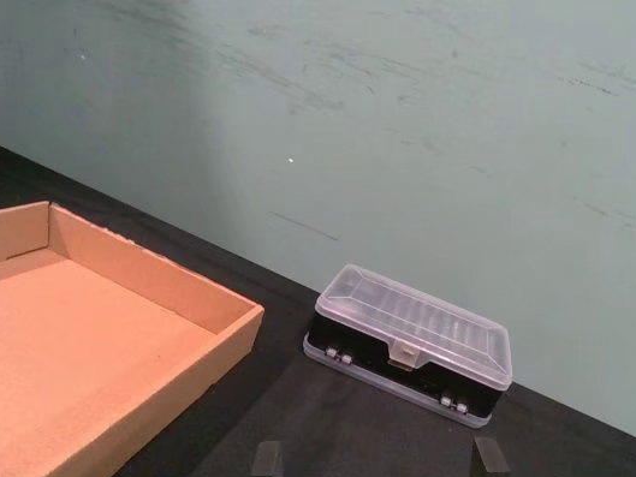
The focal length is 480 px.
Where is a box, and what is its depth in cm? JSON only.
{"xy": [394, 337], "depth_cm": 35.2}
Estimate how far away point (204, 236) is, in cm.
82.7
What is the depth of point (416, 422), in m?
0.351
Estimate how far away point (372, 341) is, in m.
0.357
